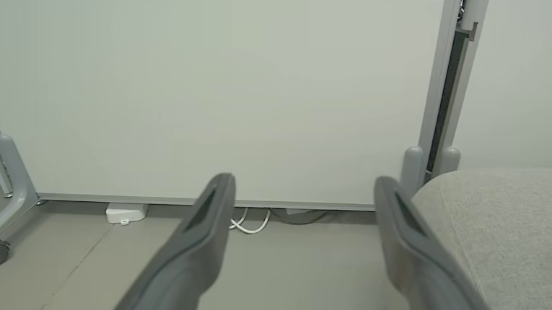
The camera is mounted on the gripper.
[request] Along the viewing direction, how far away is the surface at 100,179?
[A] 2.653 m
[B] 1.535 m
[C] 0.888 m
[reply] [C]
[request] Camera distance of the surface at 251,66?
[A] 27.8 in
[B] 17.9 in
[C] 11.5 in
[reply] [A]
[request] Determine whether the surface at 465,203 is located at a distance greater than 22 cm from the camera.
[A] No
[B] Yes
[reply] [B]
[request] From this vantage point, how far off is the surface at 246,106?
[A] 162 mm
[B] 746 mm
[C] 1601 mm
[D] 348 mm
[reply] [B]
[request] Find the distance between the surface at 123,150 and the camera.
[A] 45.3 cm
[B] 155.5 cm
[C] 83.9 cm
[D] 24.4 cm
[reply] [C]
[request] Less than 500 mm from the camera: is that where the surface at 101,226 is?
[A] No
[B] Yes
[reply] [A]
